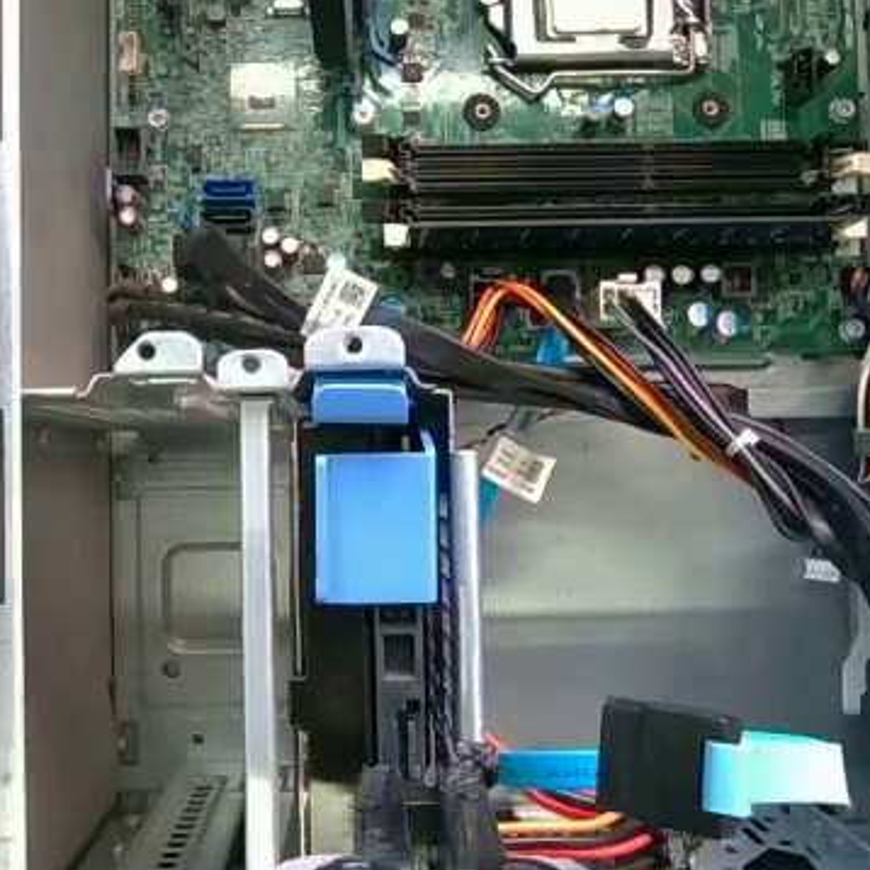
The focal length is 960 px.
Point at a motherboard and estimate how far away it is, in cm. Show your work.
Pixel: (436, 69)
Edge pixels: (115, 99), (859, 99)
Apparent span = 859 − 115 = 744 px
True span ≈ 24.4 cm
Depth = focal length × true span ÷ apparent span = 960 × 24.4 ÷ 744 = 31.5 cm
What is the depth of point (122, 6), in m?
0.31
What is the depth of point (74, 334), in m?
0.27
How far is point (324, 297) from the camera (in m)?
0.24
